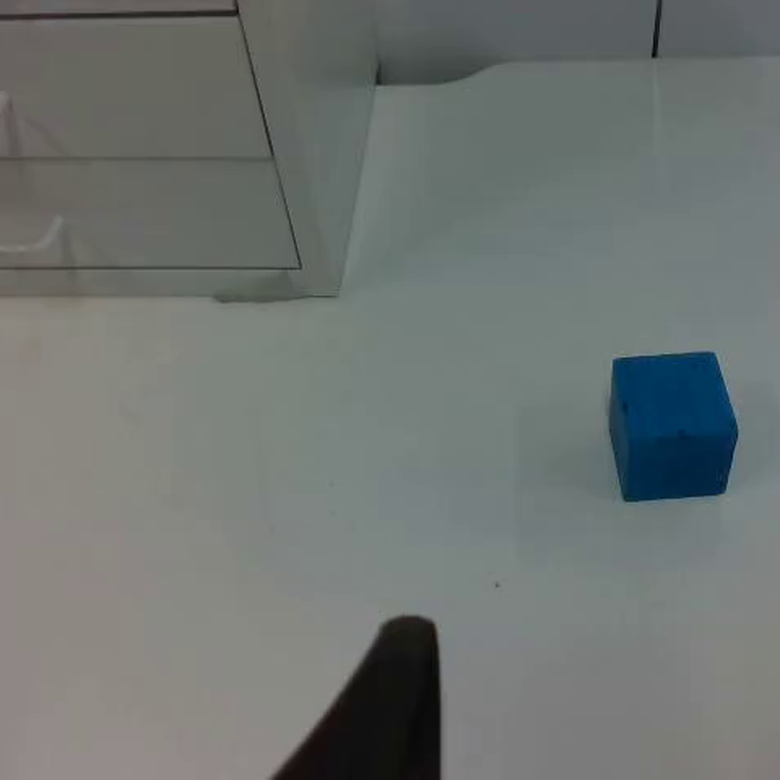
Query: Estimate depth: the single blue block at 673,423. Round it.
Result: 44cm.
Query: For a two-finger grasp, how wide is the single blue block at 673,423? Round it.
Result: 6cm.
